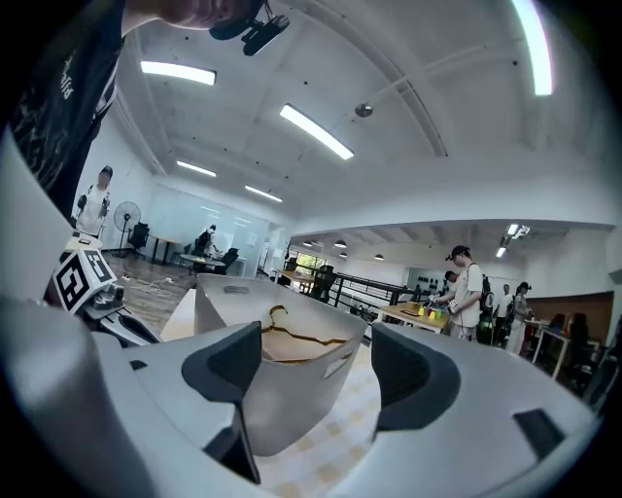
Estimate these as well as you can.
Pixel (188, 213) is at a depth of 4.41m.
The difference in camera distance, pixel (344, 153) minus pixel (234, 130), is -1.03m.
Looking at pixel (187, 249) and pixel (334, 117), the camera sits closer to pixel (334, 117).
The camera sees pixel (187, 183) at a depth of 4.29m.
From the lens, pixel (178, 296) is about 2.16m away.
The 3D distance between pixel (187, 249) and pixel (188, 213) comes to 1.34m.
